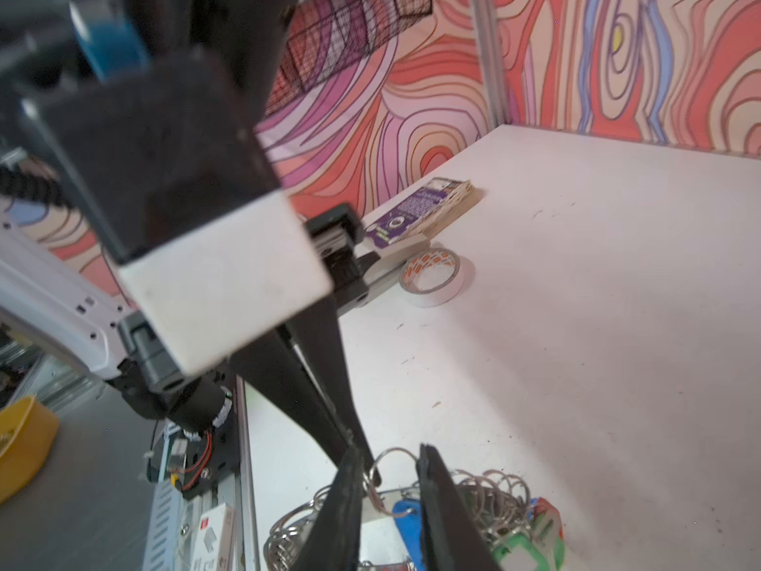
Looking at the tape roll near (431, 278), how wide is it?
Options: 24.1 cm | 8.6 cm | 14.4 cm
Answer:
8.6 cm
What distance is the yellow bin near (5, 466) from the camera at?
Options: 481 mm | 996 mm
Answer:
481 mm
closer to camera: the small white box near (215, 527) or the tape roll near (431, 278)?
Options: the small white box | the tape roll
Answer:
the small white box
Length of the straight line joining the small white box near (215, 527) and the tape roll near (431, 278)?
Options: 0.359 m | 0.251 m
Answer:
0.359 m
